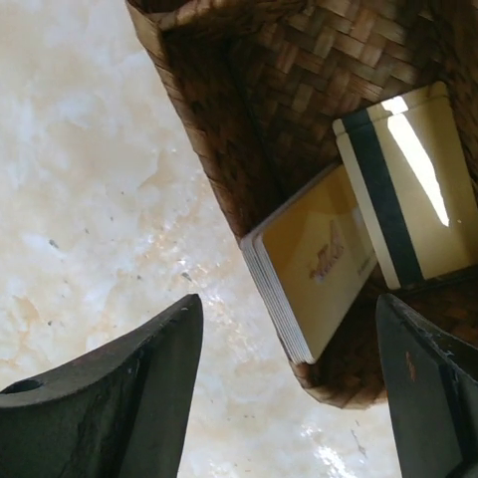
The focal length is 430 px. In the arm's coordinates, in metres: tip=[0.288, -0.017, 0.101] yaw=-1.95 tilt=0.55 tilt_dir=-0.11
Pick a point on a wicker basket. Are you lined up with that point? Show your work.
Wicker basket: at (273, 65)
Spot straight below the gripper: (290, 299)
Gap right in the image ≈ -0.022 m
Gap up in the image ≈ 0.080 m
Image right, in the arm's axes = (cos(yaw), sin(yaw)) = (cos(-1.95), sin(-1.95)) = (-0.370, -0.929)
Image up, in the arm's axes = (-sin(yaw), cos(yaw)) = (0.929, -0.370)
Move = gap right × image right + gap up × image up = -0.022 × (-0.370, -0.929) + 0.080 × (0.929, -0.370) = (0.082, -0.009) m
Goal = tip + move = (0.288, -0.017) + (0.082, -0.009) = (0.370, -0.026) m
Distance to move = √(0.082² + (-0.009)²) = 0.082 m
Lined up (within 0.02 m)? 0.082 ≥ 0.02, so no
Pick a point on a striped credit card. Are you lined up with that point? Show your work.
Striped credit card: at (395, 136)
Spot straight below the gripper: (290, 299)
Gap right in the image ≈ 0.037 m
Gap up in the image ≈ 0.048 m
Image right, in the arm's axes = (cos(yaw), sin(yaw)) = (cos(-1.95), sin(-1.95)) = (-0.370, -0.929)
Image up, in the arm's axes = (-sin(yaw), cos(yaw)) = (0.929, -0.370)
Move = gap right × image right + gap up × image up = 0.037 × (-0.370, -0.929) + 0.048 × (0.929, -0.370) = (0.031, -0.052) m
Goal = tip + move = (0.288, -0.017) + (0.031, -0.052) = (0.319, -0.069) m
Distance to move = √(0.031² + (-0.052)²) = 0.061 m
Lined up (within 0.02 m)? 0.061 ≥ 0.02, so no
